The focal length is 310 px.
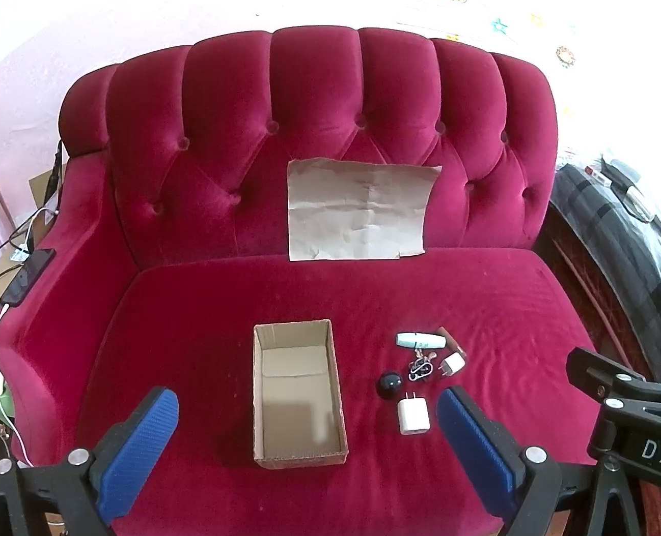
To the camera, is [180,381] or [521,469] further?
[180,381]

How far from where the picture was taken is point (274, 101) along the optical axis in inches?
22.53

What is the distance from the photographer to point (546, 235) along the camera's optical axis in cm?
92.7

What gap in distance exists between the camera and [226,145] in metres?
0.59

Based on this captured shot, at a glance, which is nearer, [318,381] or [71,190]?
[318,381]

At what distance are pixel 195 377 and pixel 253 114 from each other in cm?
51.7

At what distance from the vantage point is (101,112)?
507mm

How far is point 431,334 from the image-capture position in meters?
0.55

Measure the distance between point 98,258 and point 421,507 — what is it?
75.5 centimetres

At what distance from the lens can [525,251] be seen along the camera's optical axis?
0.75 meters

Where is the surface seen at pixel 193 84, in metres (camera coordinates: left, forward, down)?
(0.276, 0.534, -0.396)

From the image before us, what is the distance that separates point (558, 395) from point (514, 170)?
523 mm

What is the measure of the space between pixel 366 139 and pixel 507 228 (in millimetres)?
439

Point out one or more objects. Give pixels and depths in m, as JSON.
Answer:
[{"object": "crimson tufted velvet sofa", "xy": [260, 202], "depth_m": 0.649}]

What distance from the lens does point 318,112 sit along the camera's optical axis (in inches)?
23.13

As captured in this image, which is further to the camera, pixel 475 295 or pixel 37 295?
pixel 475 295

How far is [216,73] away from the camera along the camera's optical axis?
532mm

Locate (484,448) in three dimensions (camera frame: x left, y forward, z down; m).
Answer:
(-0.046, 0.072, 0.051)
